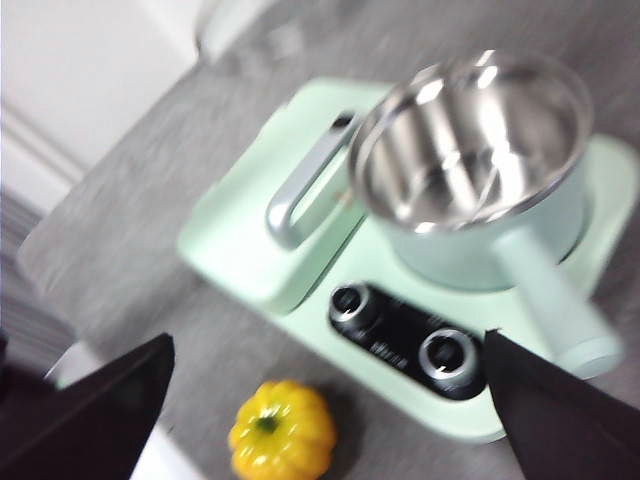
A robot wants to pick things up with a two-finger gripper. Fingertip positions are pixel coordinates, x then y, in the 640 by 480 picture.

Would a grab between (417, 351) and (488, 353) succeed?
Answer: Yes

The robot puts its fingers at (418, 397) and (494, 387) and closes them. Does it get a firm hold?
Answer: No

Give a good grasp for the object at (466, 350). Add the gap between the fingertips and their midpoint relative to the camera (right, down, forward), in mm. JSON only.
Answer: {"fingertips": [[416, 360], [488, 368]], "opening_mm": 47, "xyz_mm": [81, 83, 299]}

